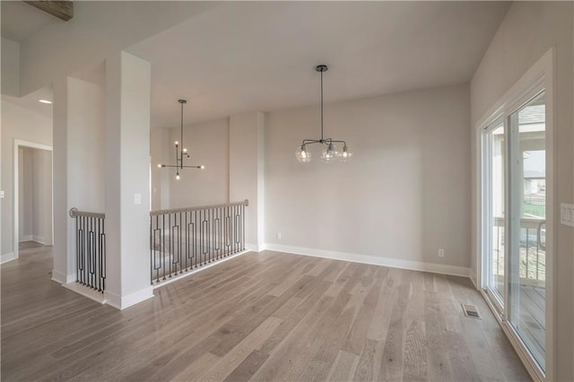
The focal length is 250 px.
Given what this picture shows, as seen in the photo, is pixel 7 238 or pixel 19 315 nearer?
pixel 19 315

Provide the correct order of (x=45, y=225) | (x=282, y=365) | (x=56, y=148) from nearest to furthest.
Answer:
1. (x=282, y=365)
2. (x=56, y=148)
3. (x=45, y=225)

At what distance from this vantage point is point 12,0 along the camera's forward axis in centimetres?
312

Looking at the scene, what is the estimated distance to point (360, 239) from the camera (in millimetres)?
4441

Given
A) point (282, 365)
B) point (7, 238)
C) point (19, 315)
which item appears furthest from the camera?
point (7, 238)

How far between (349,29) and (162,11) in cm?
186

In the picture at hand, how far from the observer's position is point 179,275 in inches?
148

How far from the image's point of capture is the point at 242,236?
211 inches

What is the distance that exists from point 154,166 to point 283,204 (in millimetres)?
4360

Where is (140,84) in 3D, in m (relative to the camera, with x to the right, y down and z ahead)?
(-1.75, -1.27, 2.98)

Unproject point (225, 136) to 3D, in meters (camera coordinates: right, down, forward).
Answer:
(-1.47, -1.30, 5.96)

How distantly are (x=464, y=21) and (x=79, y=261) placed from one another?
5465mm

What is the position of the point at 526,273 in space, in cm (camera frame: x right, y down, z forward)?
(209, 72, 217)

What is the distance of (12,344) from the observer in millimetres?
2156

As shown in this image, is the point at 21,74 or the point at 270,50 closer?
the point at 270,50

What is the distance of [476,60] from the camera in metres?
3.03

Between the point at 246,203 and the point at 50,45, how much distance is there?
3890mm

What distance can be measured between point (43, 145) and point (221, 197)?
3.65 meters

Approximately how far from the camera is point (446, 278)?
3.65m

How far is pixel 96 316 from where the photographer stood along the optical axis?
262cm

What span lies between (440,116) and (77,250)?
576 cm

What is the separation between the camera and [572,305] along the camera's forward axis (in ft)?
4.43

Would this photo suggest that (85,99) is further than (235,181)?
No
